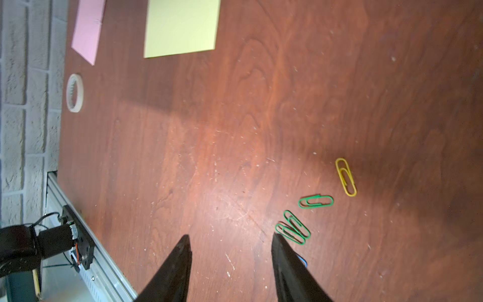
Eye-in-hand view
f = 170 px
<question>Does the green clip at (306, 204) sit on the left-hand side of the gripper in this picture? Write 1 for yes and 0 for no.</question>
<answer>0</answer>
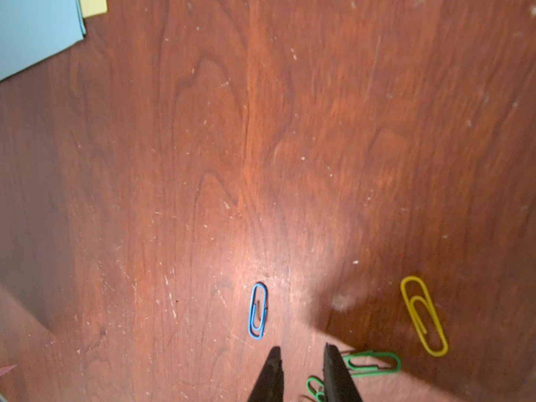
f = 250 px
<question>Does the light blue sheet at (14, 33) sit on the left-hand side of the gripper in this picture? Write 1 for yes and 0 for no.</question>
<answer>1</answer>
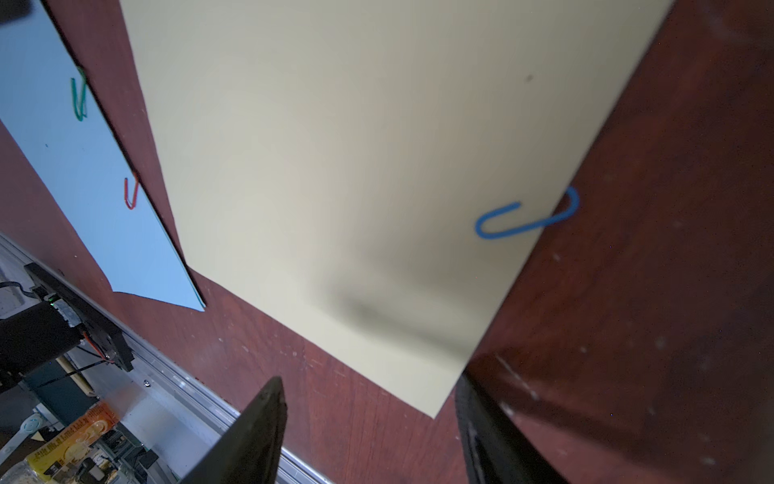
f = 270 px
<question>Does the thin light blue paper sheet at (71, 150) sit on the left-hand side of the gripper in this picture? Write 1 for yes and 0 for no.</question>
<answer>1</answer>
